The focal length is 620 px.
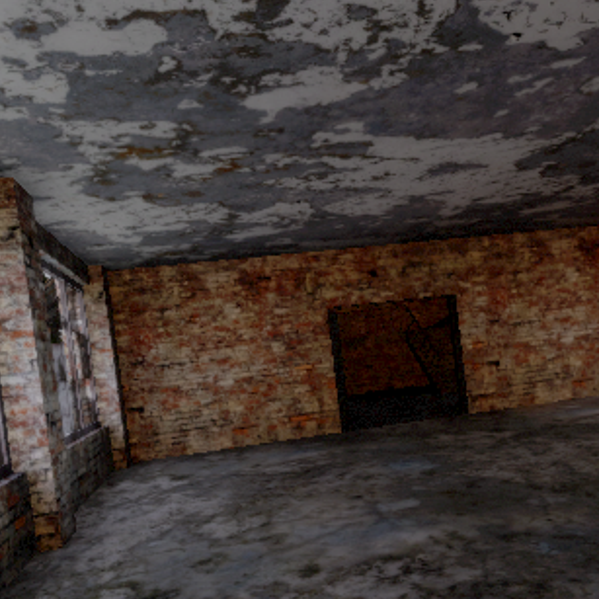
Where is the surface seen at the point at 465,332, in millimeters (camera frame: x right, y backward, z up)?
(3047, -11331, -669)

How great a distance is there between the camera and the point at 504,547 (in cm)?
385

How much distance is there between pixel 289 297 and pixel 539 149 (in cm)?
533

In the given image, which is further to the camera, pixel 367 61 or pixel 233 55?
pixel 367 61

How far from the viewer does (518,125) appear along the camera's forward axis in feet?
18.9

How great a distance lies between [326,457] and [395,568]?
4584 mm

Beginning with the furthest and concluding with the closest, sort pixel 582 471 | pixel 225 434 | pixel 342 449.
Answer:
1. pixel 225 434
2. pixel 342 449
3. pixel 582 471

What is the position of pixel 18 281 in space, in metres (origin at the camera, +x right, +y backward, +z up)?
(-2.38, -5.44, 0.11)

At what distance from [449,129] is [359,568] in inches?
149

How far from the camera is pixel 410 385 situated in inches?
800

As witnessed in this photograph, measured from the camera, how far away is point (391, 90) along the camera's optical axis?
4684 millimetres

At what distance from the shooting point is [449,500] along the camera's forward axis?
5.20 metres

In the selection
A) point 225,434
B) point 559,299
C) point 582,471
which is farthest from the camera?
point 559,299

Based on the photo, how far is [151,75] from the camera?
4.04 meters

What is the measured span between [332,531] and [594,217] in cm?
865

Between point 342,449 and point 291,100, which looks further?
point 342,449

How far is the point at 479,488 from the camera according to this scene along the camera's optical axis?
5.48 meters

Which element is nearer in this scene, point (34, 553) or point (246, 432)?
point (34, 553)

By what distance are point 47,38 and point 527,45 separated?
2.90 meters

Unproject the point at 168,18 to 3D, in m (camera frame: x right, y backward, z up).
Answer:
(-0.67, -3.46, 1.42)

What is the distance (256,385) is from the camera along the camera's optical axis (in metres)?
10.7

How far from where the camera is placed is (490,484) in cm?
557

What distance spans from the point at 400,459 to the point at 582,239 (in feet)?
22.3
